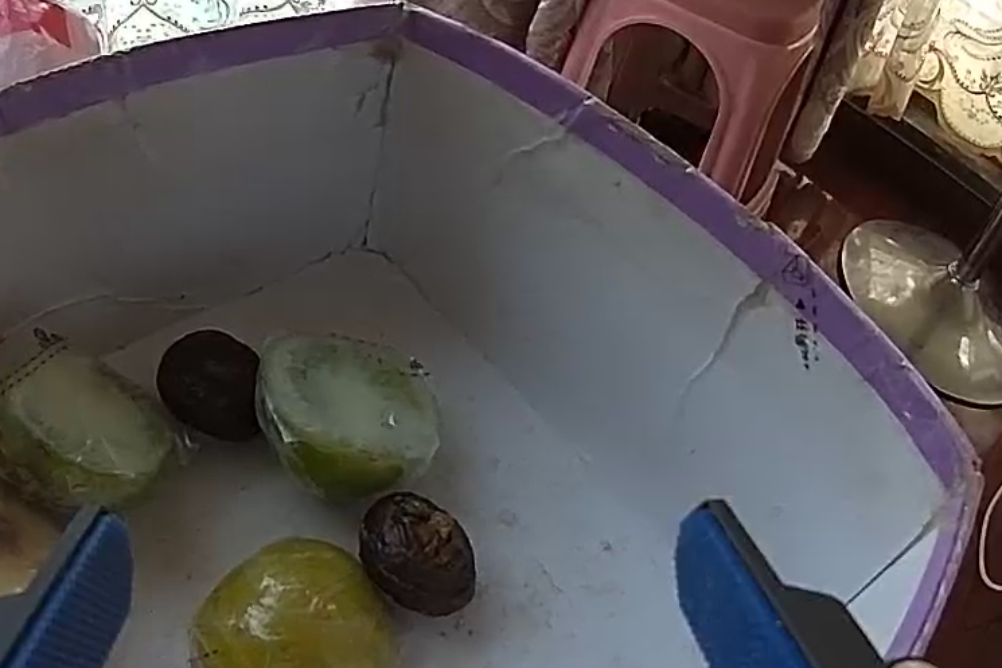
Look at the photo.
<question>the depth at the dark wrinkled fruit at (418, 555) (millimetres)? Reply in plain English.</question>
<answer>From the lens, the dark wrinkled fruit at (418, 555) is about 231 millimetres away.</answer>
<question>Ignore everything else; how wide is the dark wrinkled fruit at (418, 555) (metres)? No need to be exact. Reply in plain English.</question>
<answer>The dark wrinkled fruit at (418, 555) is roughly 0.04 metres across.</answer>
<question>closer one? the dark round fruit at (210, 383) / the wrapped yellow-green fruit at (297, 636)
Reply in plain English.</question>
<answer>In the comparison between the dark round fruit at (210, 383) and the wrapped yellow-green fruit at (297, 636), the closer to the camera is the wrapped yellow-green fruit.</answer>
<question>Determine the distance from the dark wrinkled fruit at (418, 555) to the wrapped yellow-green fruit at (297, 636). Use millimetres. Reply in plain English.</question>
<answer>The direct distance between the dark wrinkled fruit at (418, 555) and the wrapped yellow-green fruit at (297, 636) works out to 43 millimetres.</answer>
